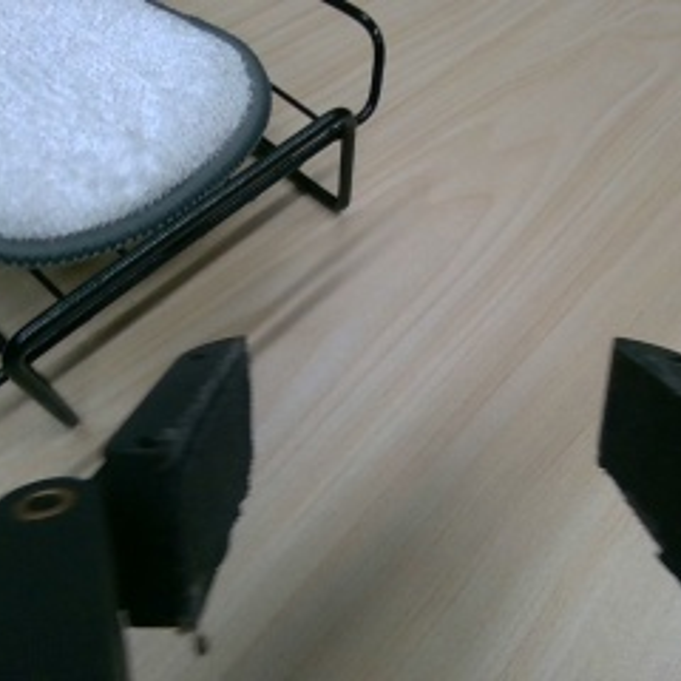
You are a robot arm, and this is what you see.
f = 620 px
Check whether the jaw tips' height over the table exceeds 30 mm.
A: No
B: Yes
B
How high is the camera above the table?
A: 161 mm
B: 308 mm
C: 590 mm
A
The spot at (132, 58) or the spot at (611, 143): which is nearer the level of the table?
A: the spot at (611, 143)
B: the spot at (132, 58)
A
